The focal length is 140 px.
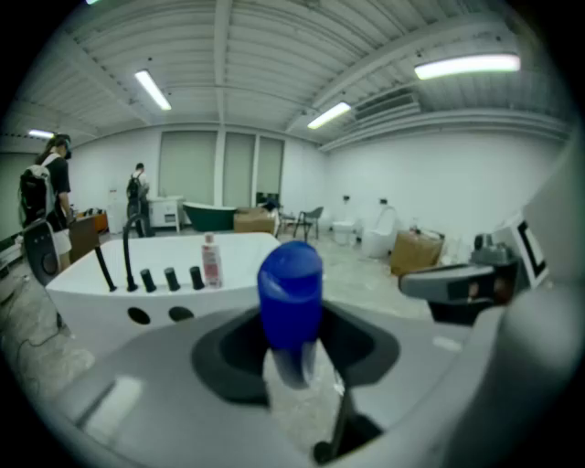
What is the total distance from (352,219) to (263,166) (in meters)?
2.875

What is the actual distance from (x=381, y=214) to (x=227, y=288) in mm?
3032

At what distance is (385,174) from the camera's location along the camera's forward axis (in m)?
2.619

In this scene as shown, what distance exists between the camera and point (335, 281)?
162.6 centimetres

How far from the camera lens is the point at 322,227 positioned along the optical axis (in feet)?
13.081

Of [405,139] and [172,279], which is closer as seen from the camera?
[172,279]

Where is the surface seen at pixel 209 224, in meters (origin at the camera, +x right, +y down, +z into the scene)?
(-1.921, -0.223, 2.878)

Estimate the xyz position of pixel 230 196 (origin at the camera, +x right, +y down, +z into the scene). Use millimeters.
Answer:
(-1767, -1049, 3621)

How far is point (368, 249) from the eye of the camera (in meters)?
2.399

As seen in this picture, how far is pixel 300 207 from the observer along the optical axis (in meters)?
4.394

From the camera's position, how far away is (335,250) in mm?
2608

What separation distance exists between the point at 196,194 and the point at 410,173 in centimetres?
502.2

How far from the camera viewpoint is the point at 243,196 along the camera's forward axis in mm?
3776

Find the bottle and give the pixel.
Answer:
(289, 297)

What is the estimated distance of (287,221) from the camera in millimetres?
4052

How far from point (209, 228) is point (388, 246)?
390.5cm

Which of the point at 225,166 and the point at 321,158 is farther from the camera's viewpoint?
the point at 321,158

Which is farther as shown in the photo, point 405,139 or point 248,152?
point 248,152
